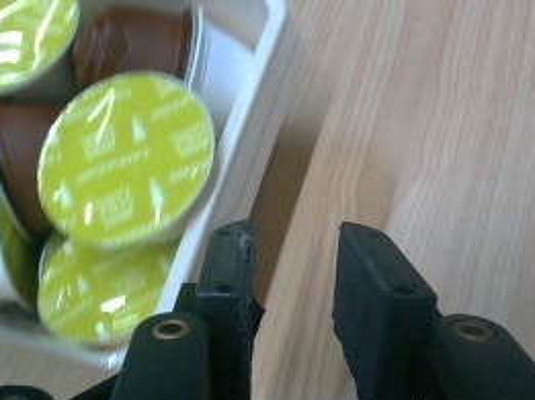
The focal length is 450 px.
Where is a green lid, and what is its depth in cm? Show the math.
Position in the image: (128, 148)
Edges: (77, 241), (174, 79)
Span in pixels = sqrt((174 - 77)^2 + (241 - 79)^2) = 189 px
True span ≈ 5.6 cm
Depth = focal length * true span / span in pixels = 450 * 5.6 / 189 = 13.3 cm
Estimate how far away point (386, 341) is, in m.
0.07
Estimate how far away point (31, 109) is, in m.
0.15
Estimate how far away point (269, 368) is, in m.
0.16
